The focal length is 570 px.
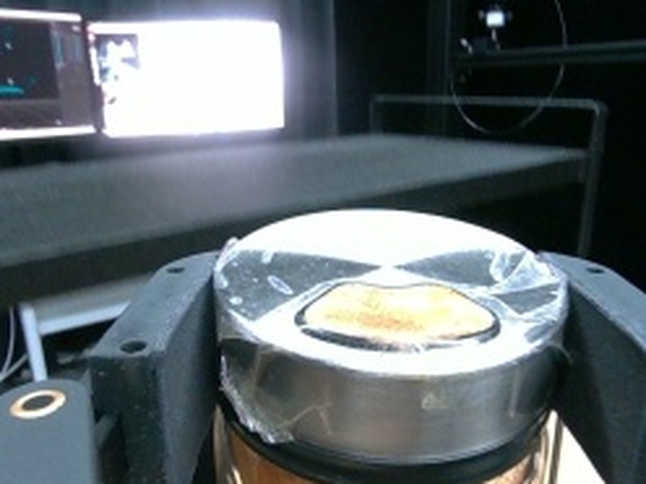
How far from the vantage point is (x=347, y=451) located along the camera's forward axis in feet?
0.240

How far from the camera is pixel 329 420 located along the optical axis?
7.3 cm

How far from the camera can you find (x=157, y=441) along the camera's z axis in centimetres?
7.1

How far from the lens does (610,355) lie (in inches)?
3.07
